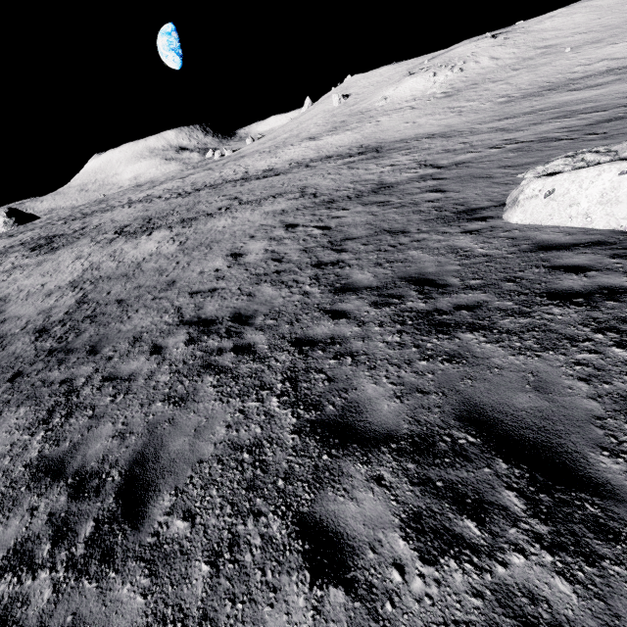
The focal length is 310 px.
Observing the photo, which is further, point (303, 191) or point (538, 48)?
point (538, 48)

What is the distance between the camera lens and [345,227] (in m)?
11.8

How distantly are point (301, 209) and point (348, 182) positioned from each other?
4571 millimetres

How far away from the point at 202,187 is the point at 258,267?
36828mm

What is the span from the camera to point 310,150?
41594 mm

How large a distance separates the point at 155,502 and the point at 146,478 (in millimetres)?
436

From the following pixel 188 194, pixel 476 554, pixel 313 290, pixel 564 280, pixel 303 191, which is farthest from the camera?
pixel 188 194

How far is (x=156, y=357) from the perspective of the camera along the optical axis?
667 cm

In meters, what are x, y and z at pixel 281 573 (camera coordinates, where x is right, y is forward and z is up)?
(-0.25, 2.46, -2.04)

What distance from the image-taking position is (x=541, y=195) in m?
7.45

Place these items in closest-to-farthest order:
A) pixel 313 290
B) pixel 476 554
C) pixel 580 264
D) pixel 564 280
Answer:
1. pixel 476 554
2. pixel 564 280
3. pixel 580 264
4. pixel 313 290

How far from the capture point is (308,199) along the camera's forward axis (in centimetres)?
1814

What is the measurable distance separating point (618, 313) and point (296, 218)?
12.8 m

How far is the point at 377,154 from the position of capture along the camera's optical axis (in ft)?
84.9

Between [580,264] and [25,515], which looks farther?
[580,264]

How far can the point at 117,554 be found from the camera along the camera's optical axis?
2.97 metres

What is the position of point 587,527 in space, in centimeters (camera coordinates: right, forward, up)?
(192, 219, -150)

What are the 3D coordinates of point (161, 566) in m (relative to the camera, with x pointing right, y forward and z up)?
(-1.34, 2.75, -2.22)

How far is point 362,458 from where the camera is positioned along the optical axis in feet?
10.4

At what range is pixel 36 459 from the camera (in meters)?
4.61

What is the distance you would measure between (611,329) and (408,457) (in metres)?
3.08

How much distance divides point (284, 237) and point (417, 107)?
3984 cm
